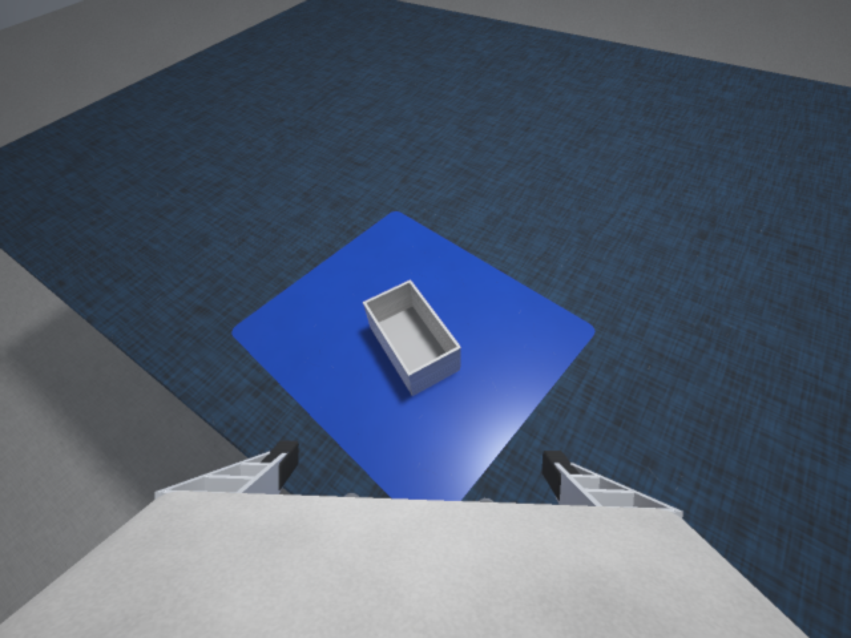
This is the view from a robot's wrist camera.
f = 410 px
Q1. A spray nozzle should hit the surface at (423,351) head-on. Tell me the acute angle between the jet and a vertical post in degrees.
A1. Approximately 0°

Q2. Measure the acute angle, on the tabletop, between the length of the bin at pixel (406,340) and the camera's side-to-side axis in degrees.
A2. Approximately 60°

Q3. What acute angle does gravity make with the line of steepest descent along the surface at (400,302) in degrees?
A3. Approximately 0°

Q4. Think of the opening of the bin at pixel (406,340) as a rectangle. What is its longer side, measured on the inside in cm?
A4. Approximately 9.9 cm

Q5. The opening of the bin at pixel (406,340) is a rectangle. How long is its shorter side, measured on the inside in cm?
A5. Approximately 5.4 cm

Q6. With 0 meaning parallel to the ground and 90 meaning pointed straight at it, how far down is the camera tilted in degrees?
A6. Approximately 55°

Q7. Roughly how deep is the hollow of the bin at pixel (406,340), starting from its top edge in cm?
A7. Approximately 4.4 cm

